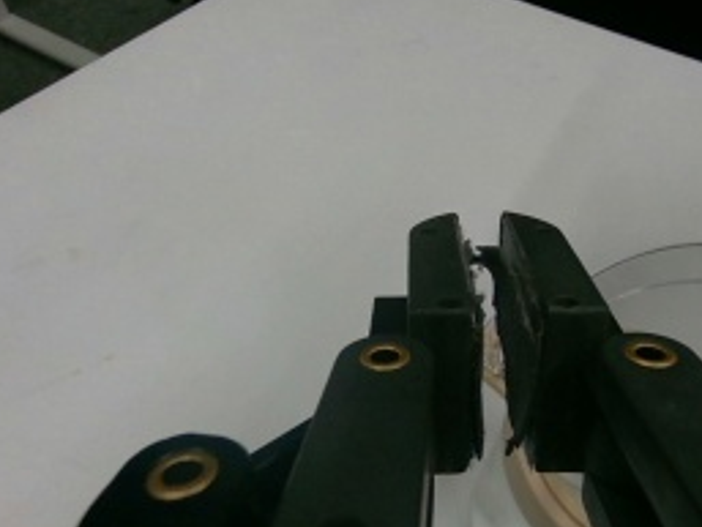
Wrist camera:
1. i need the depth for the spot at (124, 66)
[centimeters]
45.2 cm
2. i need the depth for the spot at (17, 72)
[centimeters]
140.5 cm
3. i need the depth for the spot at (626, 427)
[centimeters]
6.3 cm
